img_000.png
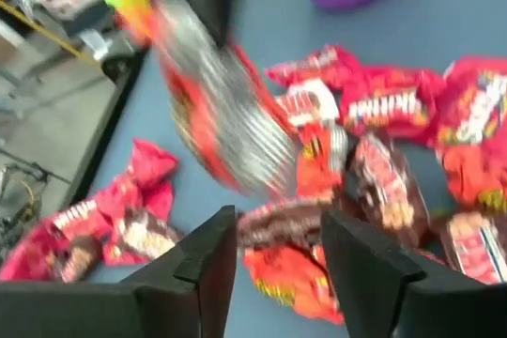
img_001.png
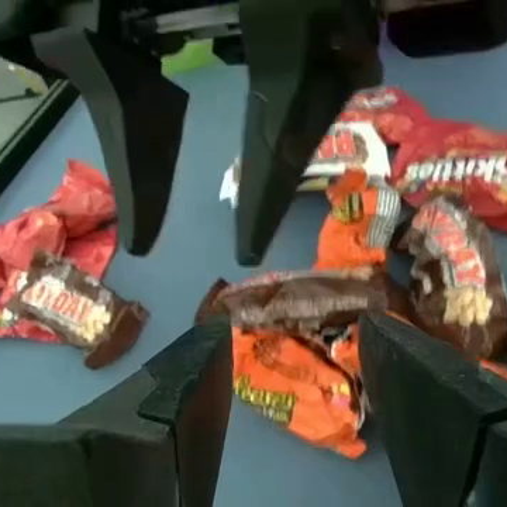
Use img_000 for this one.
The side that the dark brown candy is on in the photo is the right.
